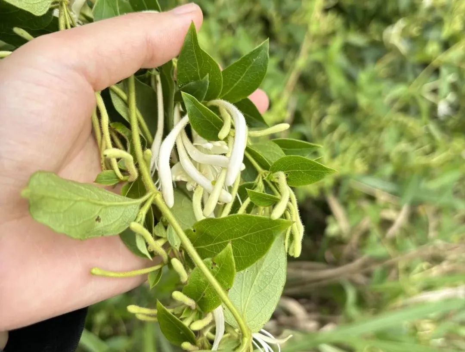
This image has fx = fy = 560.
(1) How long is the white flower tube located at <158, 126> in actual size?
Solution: Estimated 0.038 meters.
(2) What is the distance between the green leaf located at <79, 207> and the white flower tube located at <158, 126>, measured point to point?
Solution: Around 0.058 meters.
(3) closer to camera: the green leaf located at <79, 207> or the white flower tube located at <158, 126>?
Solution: The green leaf, by the look of it.
